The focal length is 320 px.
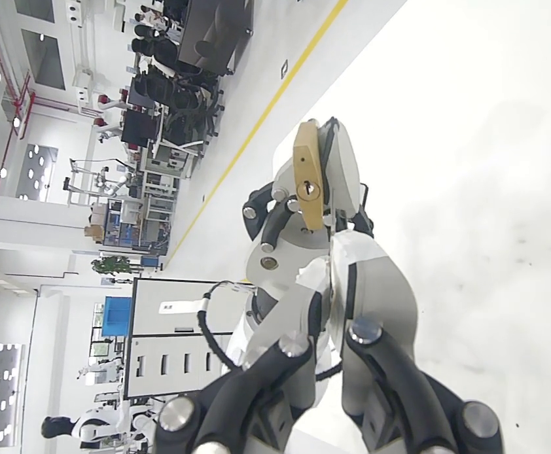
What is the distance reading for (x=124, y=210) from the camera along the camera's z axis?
5.59 m

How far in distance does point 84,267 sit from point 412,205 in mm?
6636

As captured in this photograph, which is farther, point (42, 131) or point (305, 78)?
point (42, 131)

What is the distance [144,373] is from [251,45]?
355.7cm

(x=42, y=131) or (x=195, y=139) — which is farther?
(x=42, y=131)

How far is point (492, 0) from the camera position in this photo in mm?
301

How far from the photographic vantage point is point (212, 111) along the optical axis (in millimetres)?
4517

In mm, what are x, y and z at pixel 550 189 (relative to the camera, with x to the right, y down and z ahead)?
(225, -33, 228)

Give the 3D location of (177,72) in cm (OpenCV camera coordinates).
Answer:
(-124.2, -201.5, 443.5)

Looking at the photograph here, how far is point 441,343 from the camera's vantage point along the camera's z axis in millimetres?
298

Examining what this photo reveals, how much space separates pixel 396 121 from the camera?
1.333 ft

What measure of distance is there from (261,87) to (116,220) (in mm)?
3611

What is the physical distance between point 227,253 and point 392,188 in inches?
120.92

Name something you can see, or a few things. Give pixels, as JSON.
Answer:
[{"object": "small brass padlock", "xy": [308, 179]}, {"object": "key", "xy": [336, 299]}]

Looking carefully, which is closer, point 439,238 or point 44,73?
point 439,238

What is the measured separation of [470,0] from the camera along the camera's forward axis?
12.78 inches

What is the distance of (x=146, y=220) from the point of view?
5716mm

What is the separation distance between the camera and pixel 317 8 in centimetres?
229.5
